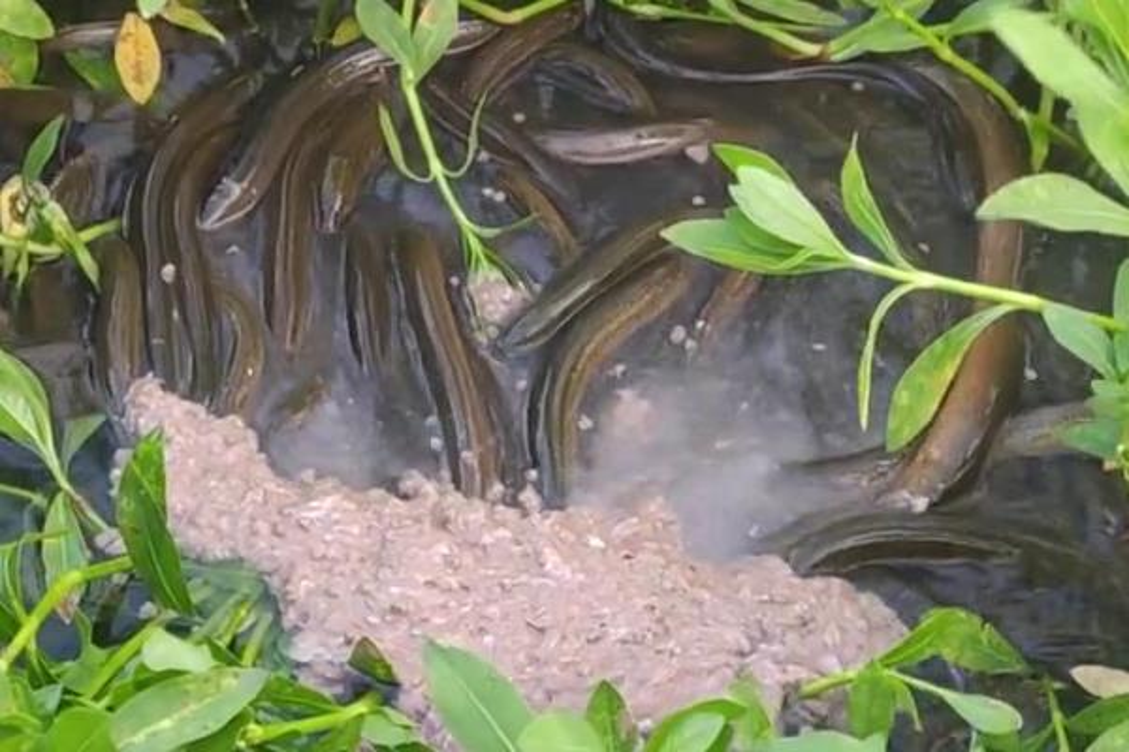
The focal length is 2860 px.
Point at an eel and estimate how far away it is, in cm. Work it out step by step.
Position in the image: (452, 371)
Endpoints: (405, 230), (492, 493)
Apparent span = √((492 - 405)² + (493 - 230)²) = 277 px
Actual span ≈ 13.8 cm
Depth = focal length · actual span / apparent span = 2860 · 13.8 / 277 = 142.5 cm
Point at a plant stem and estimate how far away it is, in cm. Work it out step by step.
Position in the image: (973, 290)
Endpoints: (851, 262), (1124, 324)
Apparent span = √((1124 - 851)² + (324 - 262)²) = 280 px
Actual span ≈ 11.6 cm
Depth = focal length · actual span / apparent span = 2860 · 11.6 / 280 = 118.5 cm
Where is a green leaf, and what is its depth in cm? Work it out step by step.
Position in the image: (151, 525)
Endpoints: (138, 442), (166, 606)
Apparent span = √((166 - 138)² + (606 - 442)²) = 166 px
Actual span ≈ 7.0 cm
Depth = focal length · actual span / apparent span = 2860 · 7.0 / 166 = 120.6 cm
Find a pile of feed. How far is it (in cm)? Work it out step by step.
Position in the image: (501, 578)
Endpoints: (168, 504), (885, 645)
Apparent span = √((885 - 168)² + (645 - 504)²) = 731 px
Actual span ≈ 34.0 cm
Depth = focal length · actual span / apparent span = 2860 · 34.0 / 731 = 133.0 cm
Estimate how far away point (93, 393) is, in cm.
142.5
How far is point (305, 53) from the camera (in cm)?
154.1
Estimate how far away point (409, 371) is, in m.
1.443
